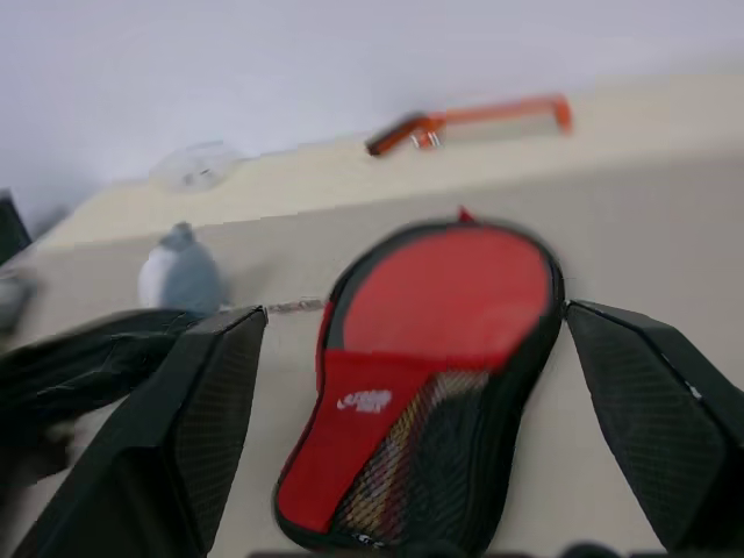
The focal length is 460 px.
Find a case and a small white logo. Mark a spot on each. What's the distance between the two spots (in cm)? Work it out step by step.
Case: pixel (436, 348), depth ≈ 29.2 cm
Small white logo: pixel (364, 401), depth ≈ 27.5 cm
Gap across the image ≈ 5.4 cm
Depth gap = 29.2 − 27.5 = 1.7 cm
Total distance = √(gap across the image² + depth gap²) = √(5.4² + 1.7²) = 5.7 cm
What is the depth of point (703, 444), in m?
0.062
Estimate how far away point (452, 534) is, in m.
0.202
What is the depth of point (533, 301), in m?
0.295
